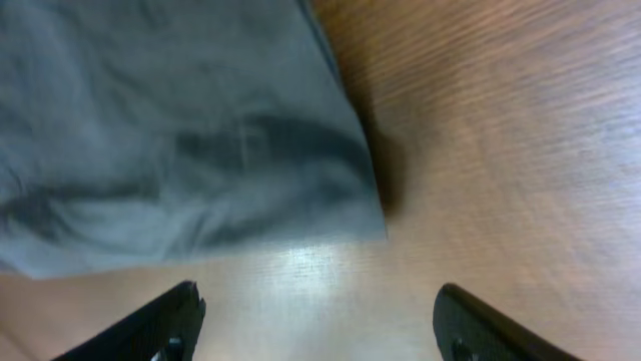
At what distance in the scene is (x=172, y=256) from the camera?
0.664ft

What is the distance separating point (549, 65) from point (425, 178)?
0.153 ft

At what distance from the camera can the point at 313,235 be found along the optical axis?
141mm

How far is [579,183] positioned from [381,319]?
0.103m

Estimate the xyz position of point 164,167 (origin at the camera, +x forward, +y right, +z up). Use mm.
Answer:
(165, -78, 6)

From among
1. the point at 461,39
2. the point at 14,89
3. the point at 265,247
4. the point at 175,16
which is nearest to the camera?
the point at 461,39

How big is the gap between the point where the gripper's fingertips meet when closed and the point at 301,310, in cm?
9.6

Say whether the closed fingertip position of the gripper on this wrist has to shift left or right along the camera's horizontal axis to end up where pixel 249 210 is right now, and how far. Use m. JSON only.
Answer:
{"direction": "left", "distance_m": 0.031}

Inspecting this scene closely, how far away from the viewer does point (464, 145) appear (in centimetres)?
10.0

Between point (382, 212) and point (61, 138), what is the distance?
19.9 cm

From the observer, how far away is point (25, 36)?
16.2 centimetres

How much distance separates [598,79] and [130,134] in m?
0.186

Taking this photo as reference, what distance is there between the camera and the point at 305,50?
4.11 inches

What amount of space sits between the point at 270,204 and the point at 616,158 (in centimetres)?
11.7

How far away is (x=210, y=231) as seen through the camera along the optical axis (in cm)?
17.1

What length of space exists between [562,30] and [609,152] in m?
0.035

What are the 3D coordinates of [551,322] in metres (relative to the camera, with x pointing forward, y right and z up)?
(0.117, 0.085, -0.052)

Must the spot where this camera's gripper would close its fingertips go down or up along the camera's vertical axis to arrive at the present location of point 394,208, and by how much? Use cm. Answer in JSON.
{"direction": "up", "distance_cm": 2.4}

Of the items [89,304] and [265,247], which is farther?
[89,304]

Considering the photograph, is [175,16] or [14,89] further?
[14,89]

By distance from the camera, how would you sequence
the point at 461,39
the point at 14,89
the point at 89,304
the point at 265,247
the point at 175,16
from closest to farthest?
1. the point at 461,39
2. the point at 175,16
3. the point at 265,247
4. the point at 14,89
5. the point at 89,304

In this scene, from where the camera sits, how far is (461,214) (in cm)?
11.2

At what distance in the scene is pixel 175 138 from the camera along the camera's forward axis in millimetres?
153

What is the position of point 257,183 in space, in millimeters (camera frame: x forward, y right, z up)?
(142, -26, -2)

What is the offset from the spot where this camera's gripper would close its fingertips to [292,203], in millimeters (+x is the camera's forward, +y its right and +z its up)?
(44, -10, 25)

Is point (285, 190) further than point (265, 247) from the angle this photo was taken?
No

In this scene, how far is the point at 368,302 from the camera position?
6.10 inches
